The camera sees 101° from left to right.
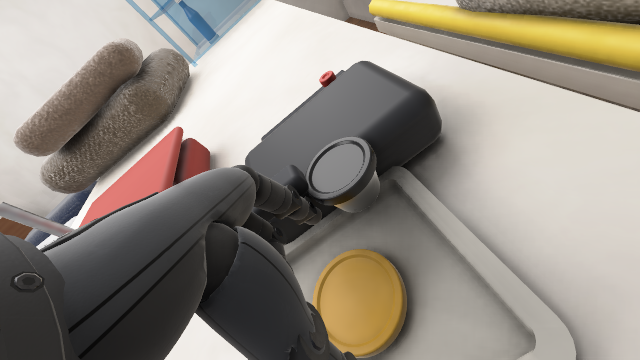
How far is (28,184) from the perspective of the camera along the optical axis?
277.0 centimetres

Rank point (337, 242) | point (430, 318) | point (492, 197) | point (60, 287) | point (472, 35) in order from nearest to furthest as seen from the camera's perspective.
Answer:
1. point (60, 287)
2. point (430, 318)
3. point (492, 197)
4. point (337, 242)
5. point (472, 35)

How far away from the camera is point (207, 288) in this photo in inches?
3.03

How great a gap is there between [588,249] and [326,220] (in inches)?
6.95

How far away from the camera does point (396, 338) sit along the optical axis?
0.175 meters

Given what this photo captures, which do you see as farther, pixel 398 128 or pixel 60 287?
pixel 398 128

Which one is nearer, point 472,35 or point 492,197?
point 492,197

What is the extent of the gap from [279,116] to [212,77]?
2.320 ft

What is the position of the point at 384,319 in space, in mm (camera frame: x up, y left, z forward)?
(-93, -43, 176)

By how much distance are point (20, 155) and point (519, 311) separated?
393.1 centimetres

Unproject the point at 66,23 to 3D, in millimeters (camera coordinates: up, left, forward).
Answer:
(1282, 2076, 2163)

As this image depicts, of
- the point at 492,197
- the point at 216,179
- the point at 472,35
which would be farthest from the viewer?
the point at 472,35

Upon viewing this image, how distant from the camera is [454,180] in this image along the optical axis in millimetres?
219

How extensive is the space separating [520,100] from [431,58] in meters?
0.135

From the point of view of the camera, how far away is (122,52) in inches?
35.21

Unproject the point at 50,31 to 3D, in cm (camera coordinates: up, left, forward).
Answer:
(121.5, 220.5, 216.1)

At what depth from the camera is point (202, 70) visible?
1.259 metres

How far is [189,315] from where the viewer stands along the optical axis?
0.216 ft

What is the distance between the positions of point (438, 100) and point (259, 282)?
0.892 ft

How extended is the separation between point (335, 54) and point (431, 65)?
0.228 metres

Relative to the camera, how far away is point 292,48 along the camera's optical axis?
26.25 inches

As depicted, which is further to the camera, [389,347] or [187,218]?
[389,347]

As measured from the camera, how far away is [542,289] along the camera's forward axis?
15.1 centimetres
